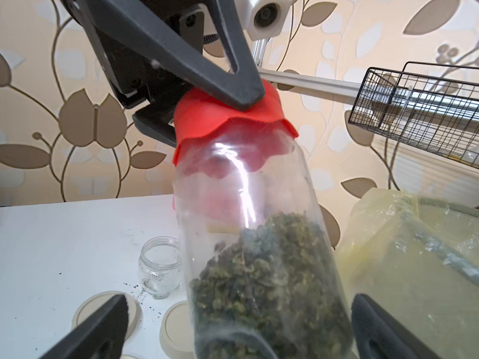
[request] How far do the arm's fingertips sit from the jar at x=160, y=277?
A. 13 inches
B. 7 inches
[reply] A
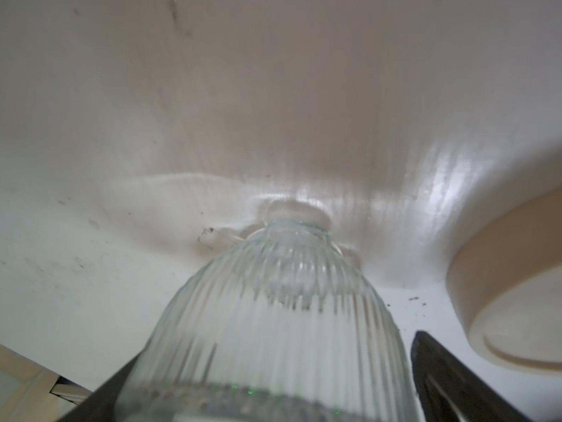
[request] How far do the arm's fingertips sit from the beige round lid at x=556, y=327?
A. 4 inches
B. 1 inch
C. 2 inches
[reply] A
